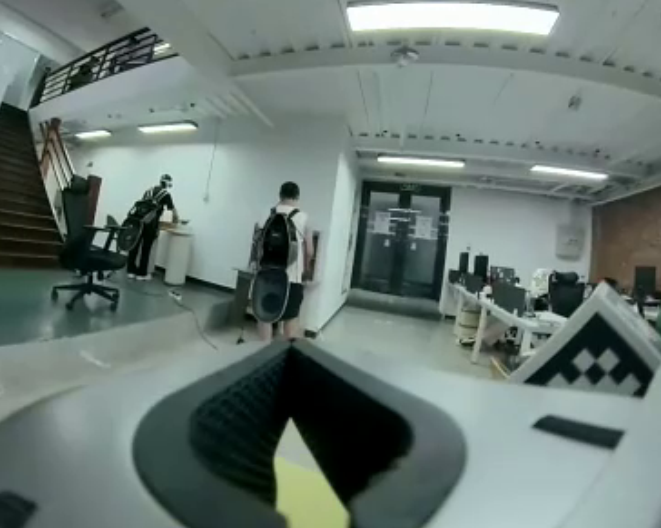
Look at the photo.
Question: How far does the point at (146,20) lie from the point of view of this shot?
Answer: Roughly 1.07 m.

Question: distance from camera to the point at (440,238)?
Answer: Roughly 4.89 m.

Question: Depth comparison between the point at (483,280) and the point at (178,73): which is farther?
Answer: The point at (483,280).

